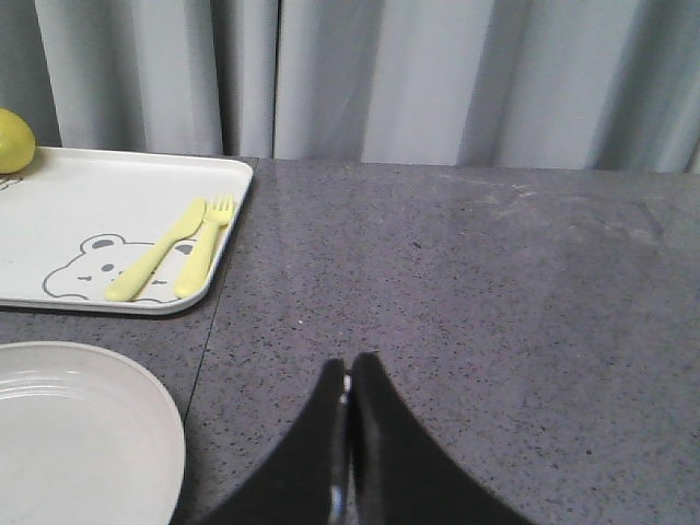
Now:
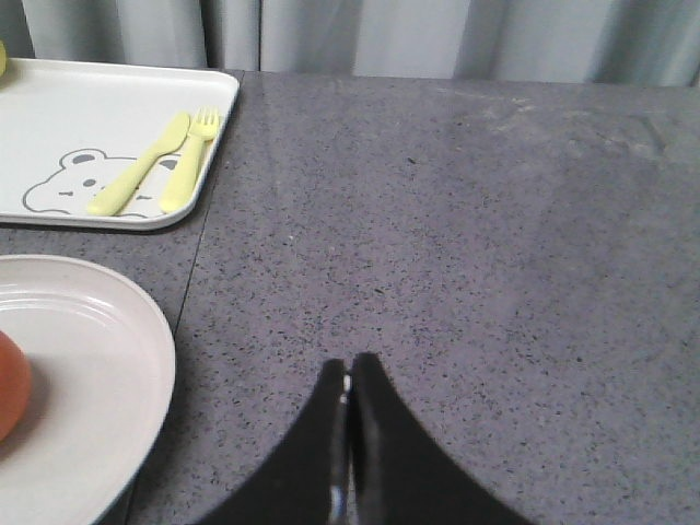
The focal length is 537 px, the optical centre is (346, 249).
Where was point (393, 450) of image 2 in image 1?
on the gripper
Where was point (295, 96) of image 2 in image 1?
[306, 182]
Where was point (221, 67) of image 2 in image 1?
[236, 155]
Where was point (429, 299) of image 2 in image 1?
[436, 386]
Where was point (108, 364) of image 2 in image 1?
[118, 454]
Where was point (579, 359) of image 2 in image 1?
[588, 452]
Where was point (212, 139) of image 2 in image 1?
[227, 224]
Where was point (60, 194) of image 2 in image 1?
[79, 279]
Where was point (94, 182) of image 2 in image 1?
[112, 267]
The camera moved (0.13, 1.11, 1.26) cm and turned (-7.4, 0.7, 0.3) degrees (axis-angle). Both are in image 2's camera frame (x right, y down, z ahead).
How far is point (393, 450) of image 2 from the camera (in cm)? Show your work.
Same point in image 1: it moves with the camera, so can't triangulate
Estimated depth ≈ 7.7 cm
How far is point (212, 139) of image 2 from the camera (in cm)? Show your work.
Same point in image 1: (227, 224)
Lens distortion: small
With the camera's turn undone = (227, 224) rotated by (7.4, -0.7, -0.3) degrees = (218, 154)
Parallax in y = 154 - 139 = 15 px
Pixels from centre = 154 - 249 = -95 px
Depth = (focal length * move down - pixels from centre * move ahead) / parallax = (537 * 1.11 - (-95) * 1.26) / 15 = (596.07 - (-119.7)) / 15 = 715.77 / 15 = 47.7 cm
